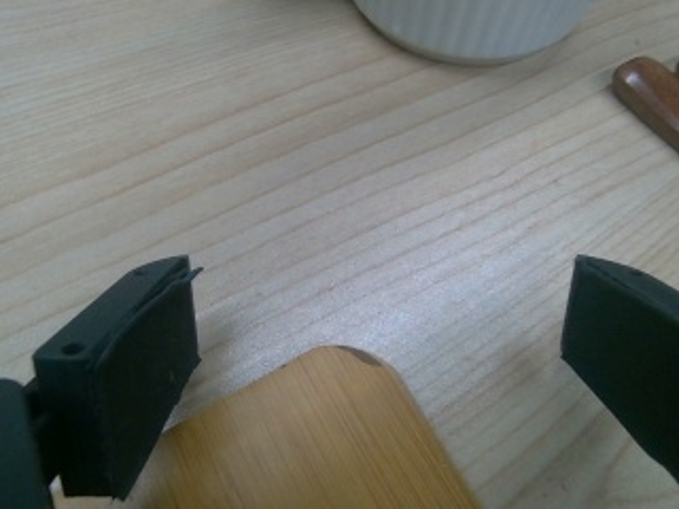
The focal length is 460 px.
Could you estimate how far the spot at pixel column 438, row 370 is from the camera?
around 4.2 in
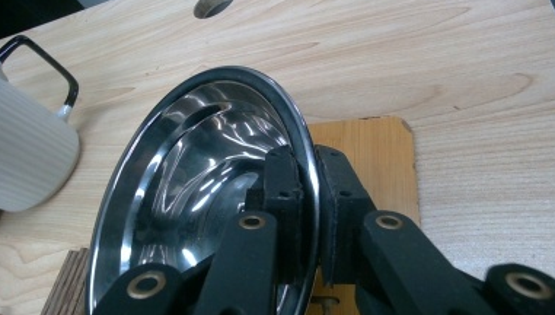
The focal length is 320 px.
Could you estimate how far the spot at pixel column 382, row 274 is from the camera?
around 2.4 in
